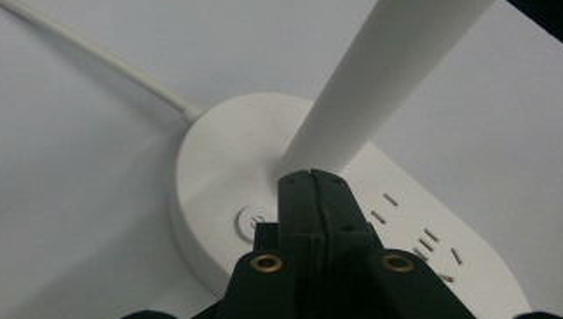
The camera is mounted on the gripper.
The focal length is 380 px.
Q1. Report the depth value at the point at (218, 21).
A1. Roughly 0.249 meters from the viewpoint.

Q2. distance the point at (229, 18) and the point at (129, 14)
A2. Around 0.063 meters, point to point.

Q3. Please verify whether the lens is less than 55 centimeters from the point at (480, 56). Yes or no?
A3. Yes.

